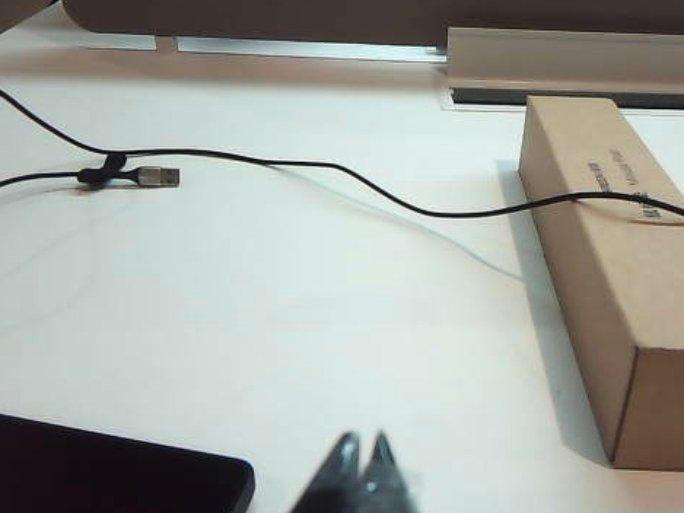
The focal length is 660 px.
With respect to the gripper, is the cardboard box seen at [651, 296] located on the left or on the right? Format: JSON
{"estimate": "right"}

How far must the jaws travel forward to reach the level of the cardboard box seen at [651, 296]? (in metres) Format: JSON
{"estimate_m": 0.169}

